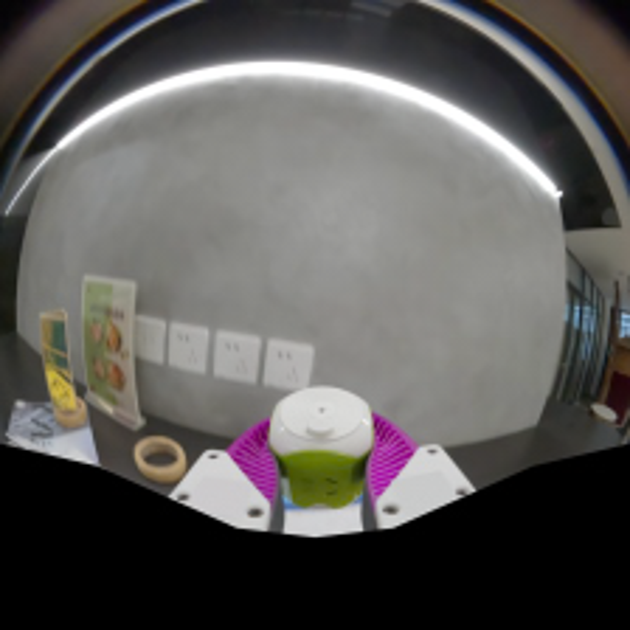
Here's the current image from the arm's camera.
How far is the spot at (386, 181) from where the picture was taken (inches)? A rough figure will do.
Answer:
18 inches
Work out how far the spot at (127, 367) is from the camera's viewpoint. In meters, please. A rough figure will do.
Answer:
0.38 meters
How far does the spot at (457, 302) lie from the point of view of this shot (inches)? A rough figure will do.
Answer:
19 inches
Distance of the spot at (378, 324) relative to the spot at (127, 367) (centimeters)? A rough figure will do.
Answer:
52 centimeters
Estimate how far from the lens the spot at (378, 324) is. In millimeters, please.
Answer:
468 millimeters
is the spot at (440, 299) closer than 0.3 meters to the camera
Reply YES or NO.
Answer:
NO
